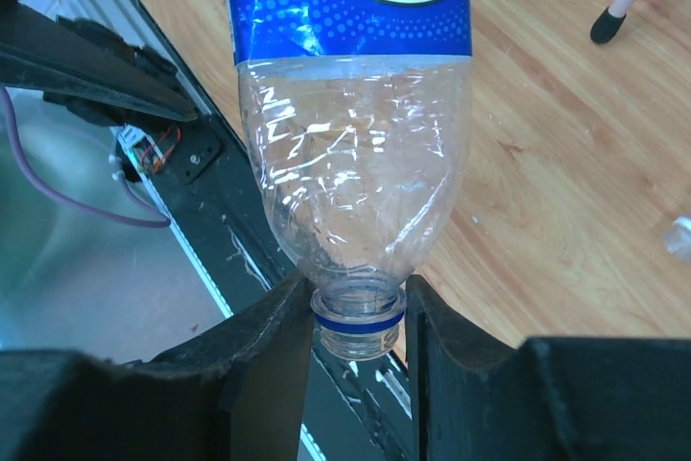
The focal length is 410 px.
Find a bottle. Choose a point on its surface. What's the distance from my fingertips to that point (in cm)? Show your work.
Where the fingertips would meet: pixel (359, 278), depth ≈ 14.9 cm
Bottle: pixel (353, 66), depth ≈ 10.8 cm
Forward = object depth - fingertip depth = 10.8 - 14.9 = -4.1 cm
Right of the fingertips ≈ 0.0 cm
Down from the fingertips ≈ -6.0 cm
Total distance = √(forward² + right² + down²) = √((-4.1)² + 0.0² + (-6.0)²) = 7.3 cm
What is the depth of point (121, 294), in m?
0.513
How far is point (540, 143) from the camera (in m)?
0.361
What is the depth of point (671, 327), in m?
0.316
